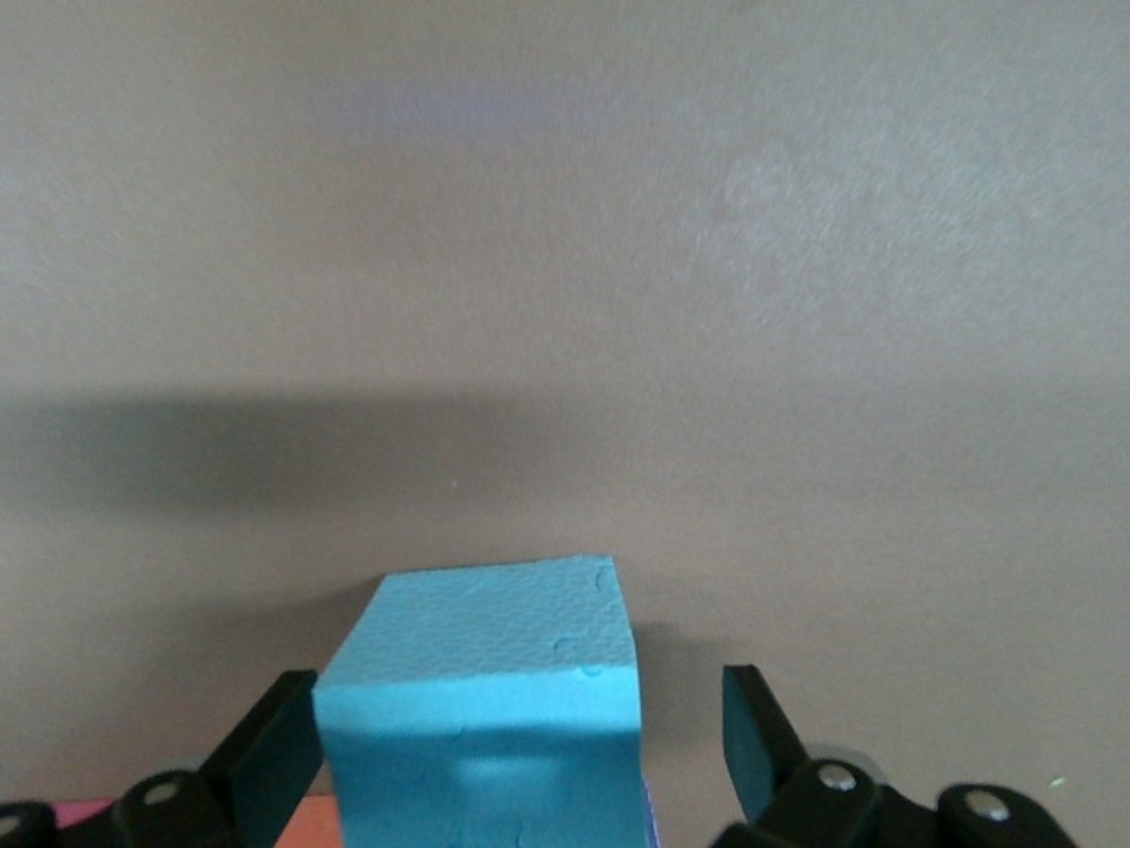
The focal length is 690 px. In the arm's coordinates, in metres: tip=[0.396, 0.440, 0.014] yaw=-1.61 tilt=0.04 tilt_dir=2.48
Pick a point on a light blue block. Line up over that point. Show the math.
Light blue block: at (486, 707)
Spot straight below the gripper: (523, 675)
Error right in the picture: about -0.004 m
Error up in the picture: about 0.016 m (measured parallel to the ground, though from here the point appears below the landing spot)
Picture right, in the arm's axes = (cos(yaw), sin(yaw)) = (cos(-1.61), sin(-1.61)) = (-0.039, -0.999)
Picture up, in the arm's axes = (-sin(yaw), cos(yaw)) = (0.999, -0.039)
Move = error right * picture right + error up * picture up = -0.004 * (-0.039, -0.999) + 0.016 * (0.999, -0.039) = (0.016, 0.003) m
Goal = tip + move = (0.396, 0.440) + (0.016, 0.003) = (0.412, 0.443) m
Distance to move = sqrt(0.016^2 + 0.003^2) = 0.016 m
Lined up to begin with (within 0.02 m)? 0.016 < 0.02, so yes
